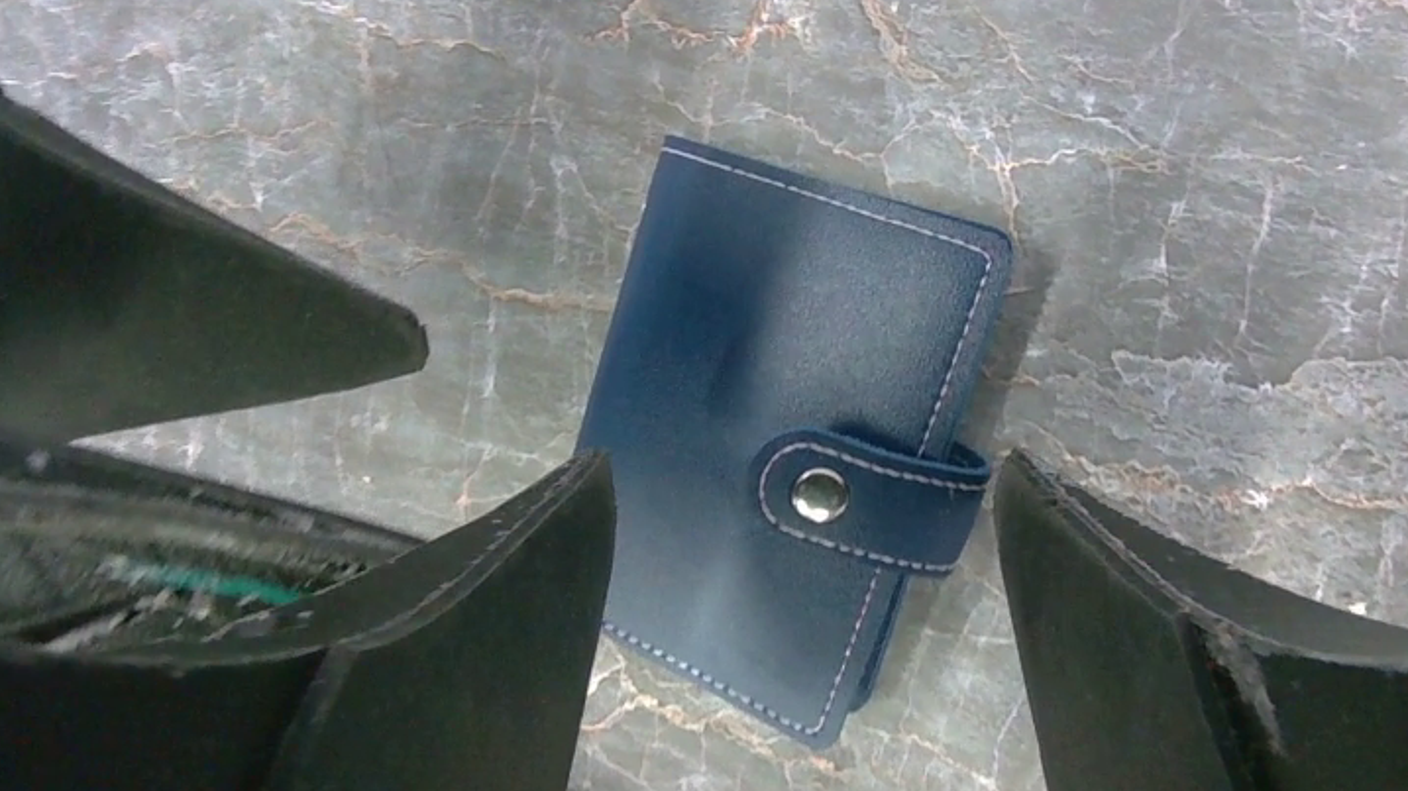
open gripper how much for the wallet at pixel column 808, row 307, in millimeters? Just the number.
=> 81
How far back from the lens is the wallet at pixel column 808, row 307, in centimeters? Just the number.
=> 15.8
